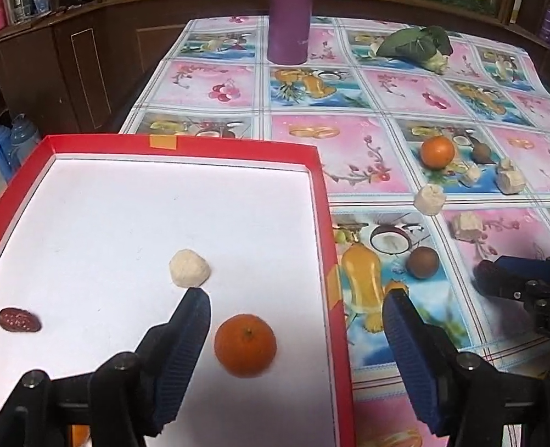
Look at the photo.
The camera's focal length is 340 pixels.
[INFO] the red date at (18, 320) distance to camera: 16.7 cm.
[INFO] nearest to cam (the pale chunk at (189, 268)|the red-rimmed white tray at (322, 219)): The pale chunk.
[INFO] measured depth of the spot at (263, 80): 43.4 cm.
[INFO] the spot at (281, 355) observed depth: 18.8 cm.
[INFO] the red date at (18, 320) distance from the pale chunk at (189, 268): 12.5 cm.
